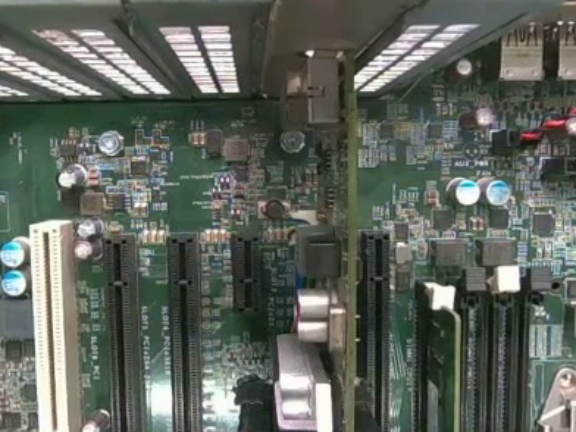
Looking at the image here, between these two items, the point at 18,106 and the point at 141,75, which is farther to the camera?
the point at 18,106

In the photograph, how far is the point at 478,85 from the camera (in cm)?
19.0

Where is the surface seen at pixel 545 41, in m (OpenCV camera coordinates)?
(0.079, -0.054, 0.178)

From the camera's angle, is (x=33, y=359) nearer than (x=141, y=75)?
No

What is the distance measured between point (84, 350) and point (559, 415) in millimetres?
162

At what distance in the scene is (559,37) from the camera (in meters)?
0.17

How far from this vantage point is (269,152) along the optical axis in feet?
0.62

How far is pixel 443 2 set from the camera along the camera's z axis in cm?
8.2

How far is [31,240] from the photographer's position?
17.3 cm

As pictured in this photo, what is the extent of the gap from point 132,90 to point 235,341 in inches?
3.43

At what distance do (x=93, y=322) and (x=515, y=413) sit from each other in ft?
0.47

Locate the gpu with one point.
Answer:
[319, 293]

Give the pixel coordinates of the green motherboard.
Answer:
[171, 204]

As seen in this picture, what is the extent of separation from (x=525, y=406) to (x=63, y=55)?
17.9cm

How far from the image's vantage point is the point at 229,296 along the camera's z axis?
0.19 metres

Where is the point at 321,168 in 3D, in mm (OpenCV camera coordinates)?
(11, -16, 188)

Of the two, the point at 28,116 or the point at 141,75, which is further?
the point at 28,116

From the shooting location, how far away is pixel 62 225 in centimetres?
17.6

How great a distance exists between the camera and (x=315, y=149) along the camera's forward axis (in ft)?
0.62
